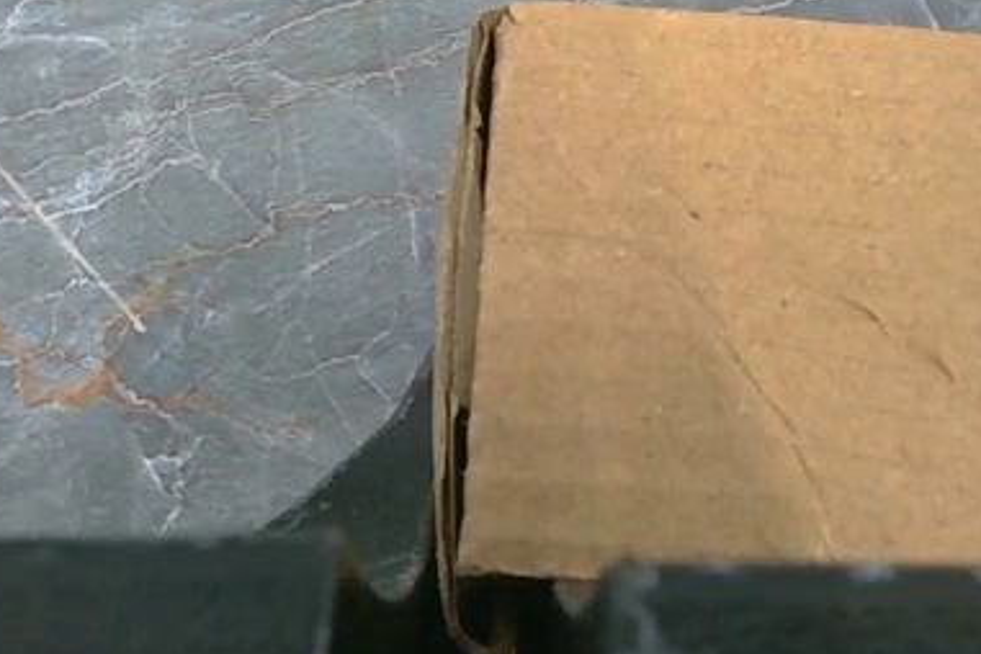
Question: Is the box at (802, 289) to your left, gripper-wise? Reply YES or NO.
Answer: NO

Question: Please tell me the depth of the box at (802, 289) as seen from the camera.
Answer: 8.0 cm

